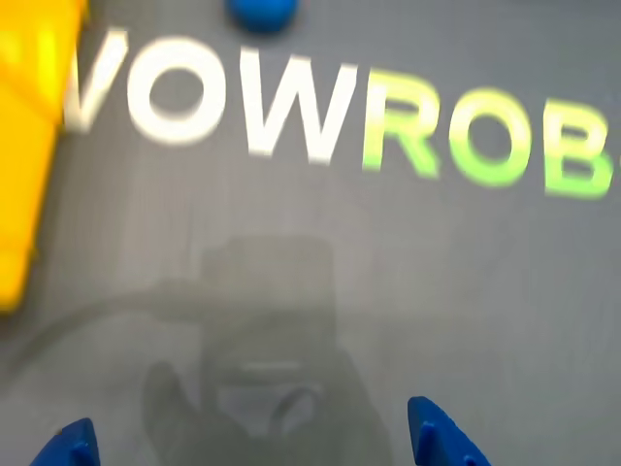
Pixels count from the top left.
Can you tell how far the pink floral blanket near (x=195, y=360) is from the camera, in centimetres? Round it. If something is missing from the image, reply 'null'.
null
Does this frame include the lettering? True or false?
True
